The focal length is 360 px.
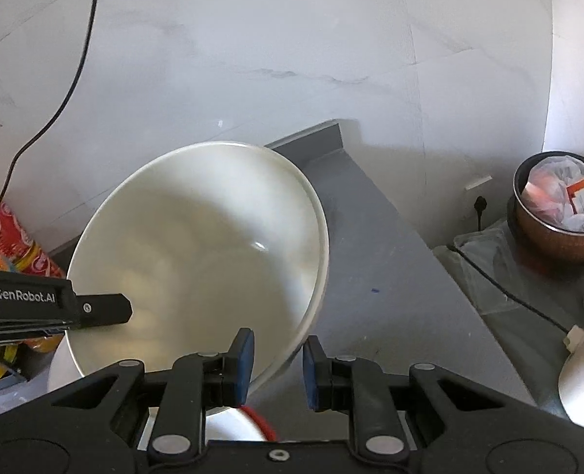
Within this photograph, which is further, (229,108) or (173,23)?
(229,108)

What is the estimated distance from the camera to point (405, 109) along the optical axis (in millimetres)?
575

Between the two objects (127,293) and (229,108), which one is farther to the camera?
(229,108)

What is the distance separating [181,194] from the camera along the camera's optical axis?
0.661ft

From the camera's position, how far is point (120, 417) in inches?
2.45

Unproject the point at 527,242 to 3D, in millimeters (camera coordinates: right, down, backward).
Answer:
(430, 5, -560)

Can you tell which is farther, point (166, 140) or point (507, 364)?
point (166, 140)

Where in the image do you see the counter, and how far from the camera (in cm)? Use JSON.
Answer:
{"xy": [375, 272], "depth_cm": 38.8}

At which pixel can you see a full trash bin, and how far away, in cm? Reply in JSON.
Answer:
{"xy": [565, 204], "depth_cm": 50.0}

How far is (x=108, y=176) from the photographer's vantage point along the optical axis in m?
0.495

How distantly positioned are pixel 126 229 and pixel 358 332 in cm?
24.2

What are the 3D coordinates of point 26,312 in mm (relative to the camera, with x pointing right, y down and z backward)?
(-112, 31, -121)

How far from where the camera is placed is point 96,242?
0.184 m

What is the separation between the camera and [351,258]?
41.0 cm

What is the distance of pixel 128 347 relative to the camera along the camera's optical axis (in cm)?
17.3

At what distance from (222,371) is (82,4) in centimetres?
47.5

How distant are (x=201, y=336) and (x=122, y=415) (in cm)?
13.0

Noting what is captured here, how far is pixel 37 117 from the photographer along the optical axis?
39.8 cm

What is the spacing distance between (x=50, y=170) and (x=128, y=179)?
38.4 cm
